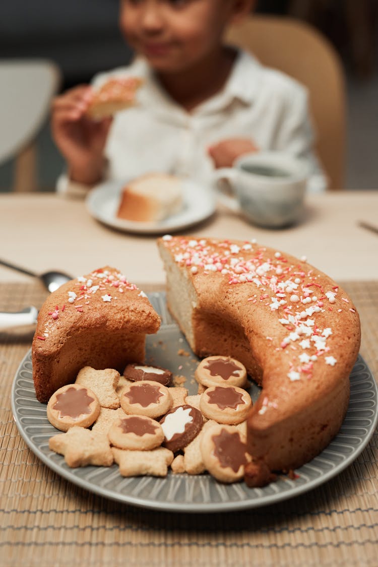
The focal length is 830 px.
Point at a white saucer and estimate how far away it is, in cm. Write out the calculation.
Position in the image: (174, 223)
Edges: (87, 208), (213, 209)
Size in pixels = √((213 - 87)² + (209 - 208)²) = 126 px
True size ≈ 15.2 cm
Distance from the camera = focal length · true size / size in pixels = 830 · 15.2 / 126 = 100.1 cm
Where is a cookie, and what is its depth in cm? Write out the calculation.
Position in the image: (82, 447)
Edges: (49, 440), (112, 454)
Size in pixels = √((112 - 49)² + (454 - 440)²) = 65 px
True size ≈ 4.9 cm
Distance from the camera = focal length · true size / size in pixels = 830 · 4.9 / 65 = 62.6 cm
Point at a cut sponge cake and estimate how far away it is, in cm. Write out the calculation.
Position in the image: (269, 336)
Edges: (203, 239), (333, 435)
Size in pixels = √((333 - 203)² + (435 - 239)²) = 235 px
True size ≈ 19.5 cm
Distance from the camera = focal length · true size / size in pixels = 830 · 19.5 / 235 = 68.9 cm
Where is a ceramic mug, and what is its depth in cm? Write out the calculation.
Position in the image: (265, 187)
Edges: (215, 182), (305, 191)
Size in pixels = √((305 - 215)² + (191 - 182)²) = 90 px
True size ≈ 10.4 cm
Distance from the camera = focal length · true size / size in pixels = 830 · 10.4 / 90 = 95.9 cm
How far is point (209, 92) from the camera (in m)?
1.216
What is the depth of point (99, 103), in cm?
103.8
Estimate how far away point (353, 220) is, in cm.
100.5
